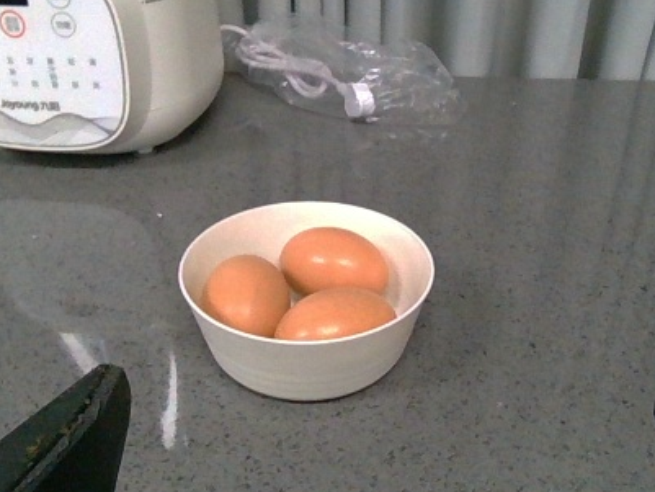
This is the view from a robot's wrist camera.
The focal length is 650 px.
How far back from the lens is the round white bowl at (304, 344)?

The depth of the round white bowl at (304, 344) is 10.2in.

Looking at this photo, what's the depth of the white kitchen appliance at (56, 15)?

The distance from the camera to the white kitchen appliance at (56, 15) is 16.9in.

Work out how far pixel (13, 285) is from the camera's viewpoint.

Pixel (13, 285) appears at a camera distance of 14.4in.

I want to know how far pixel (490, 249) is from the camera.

Looking through the camera, pixel (490, 249) is about 15.9in away.

